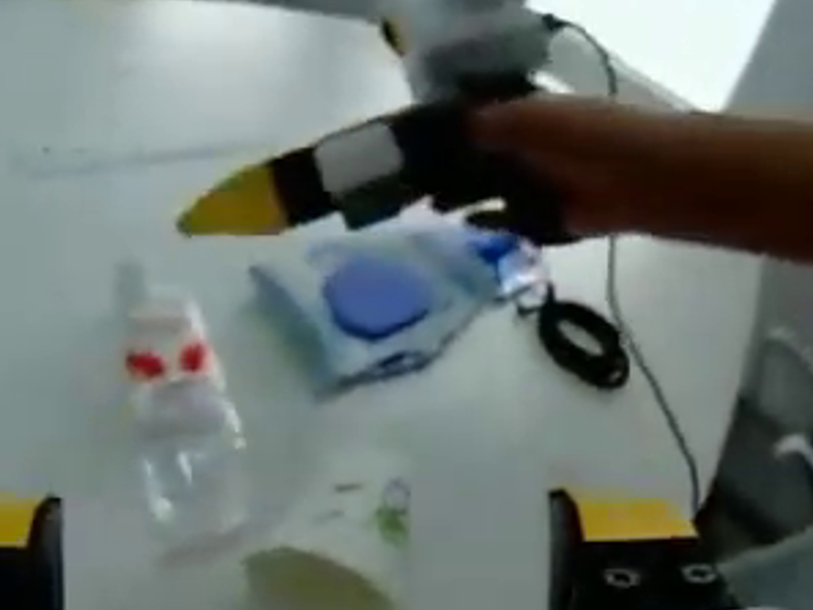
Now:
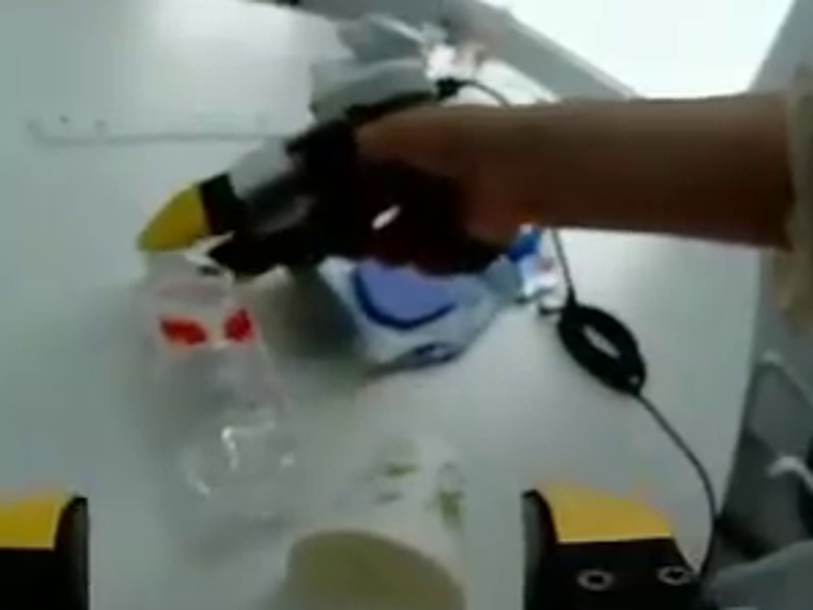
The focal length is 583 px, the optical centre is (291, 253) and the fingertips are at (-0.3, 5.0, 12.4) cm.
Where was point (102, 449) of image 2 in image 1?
[79, 465]
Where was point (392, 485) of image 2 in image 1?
[338, 503]
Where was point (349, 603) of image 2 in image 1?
out of view
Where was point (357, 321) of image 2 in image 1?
[324, 335]
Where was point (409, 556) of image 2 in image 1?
[348, 573]
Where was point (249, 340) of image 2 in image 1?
[203, 369]
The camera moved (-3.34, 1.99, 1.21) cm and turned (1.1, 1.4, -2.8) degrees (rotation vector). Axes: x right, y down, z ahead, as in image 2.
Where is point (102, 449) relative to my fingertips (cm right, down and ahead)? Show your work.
Same point in image 1: (79, 465)
Lens distortion: too large to triangulate
Estimated depth ≈ 24.9 cm
Right of the camera ≈ -8.7 cm
Down from the camera ≈ 9.1 cm
From the fingertips = (right, down, depth) - fingertips = (-8.7, 9.1, 24.9) - (-0.3, 5.0, 12.4) = (-8.4, 4.1, 12.5) cm
Would the fingertips close on that exact spot? no
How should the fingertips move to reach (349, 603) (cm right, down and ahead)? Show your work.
Same point in image 1: out of view, so can't triangulate
Estimated depth ≈ 22.3 cm
Right of the camera ≈ 2.5 cm
Down from the camera ≈ 15.4 cm
From the fingertips = (right, down, depth) - fingertips = (2.5, 15.4, 22.3) - (-0.3, 5.0, 12.4) = (2.8, 10.4, 9.9) cm
Would the fingertips close on that exact spot? no
